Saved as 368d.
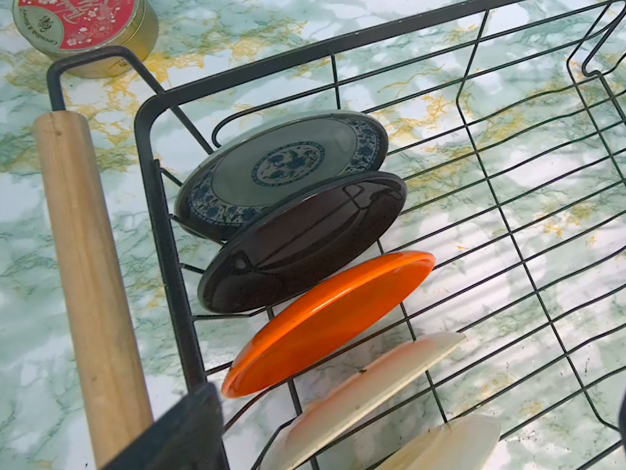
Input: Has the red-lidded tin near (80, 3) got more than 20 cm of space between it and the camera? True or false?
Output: true
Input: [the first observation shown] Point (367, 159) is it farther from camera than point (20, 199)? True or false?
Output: false
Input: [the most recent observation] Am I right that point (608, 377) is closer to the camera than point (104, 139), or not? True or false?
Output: true
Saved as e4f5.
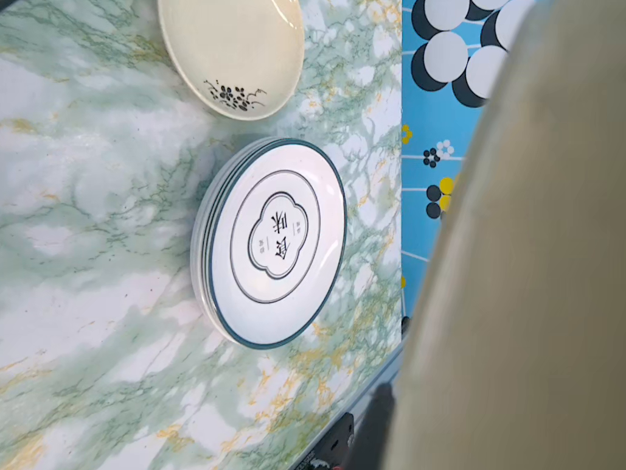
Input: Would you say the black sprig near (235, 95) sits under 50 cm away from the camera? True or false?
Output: true
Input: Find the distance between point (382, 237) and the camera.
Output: 63.6 cm
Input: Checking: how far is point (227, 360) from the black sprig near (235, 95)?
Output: 22.8 cm
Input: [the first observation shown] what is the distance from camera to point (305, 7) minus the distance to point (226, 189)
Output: 12.1 cm
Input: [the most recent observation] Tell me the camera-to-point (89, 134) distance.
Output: 30.6 cm
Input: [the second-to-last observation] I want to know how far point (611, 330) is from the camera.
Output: 33.3 cm
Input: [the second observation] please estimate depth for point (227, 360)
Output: 43.1 cm
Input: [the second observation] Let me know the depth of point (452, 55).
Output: 60.8 cm
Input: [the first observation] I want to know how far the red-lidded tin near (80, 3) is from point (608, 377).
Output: 56.1 cm
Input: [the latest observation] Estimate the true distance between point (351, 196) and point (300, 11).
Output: 23.1 cm
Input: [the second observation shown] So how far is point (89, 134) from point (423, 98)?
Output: 50.6 cm
